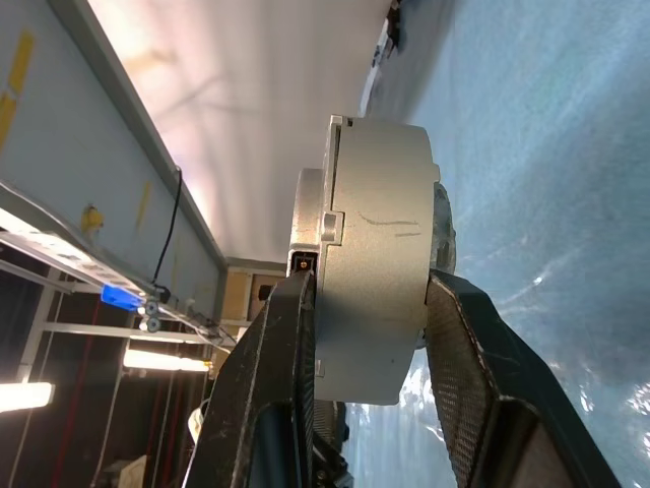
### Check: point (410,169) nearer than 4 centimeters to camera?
nope

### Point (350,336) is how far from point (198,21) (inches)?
34.2 inches

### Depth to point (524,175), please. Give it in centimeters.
20.6 centimeters

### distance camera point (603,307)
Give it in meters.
0.144 meters

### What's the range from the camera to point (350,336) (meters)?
0.095 meters

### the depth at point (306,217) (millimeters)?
106 millimeters

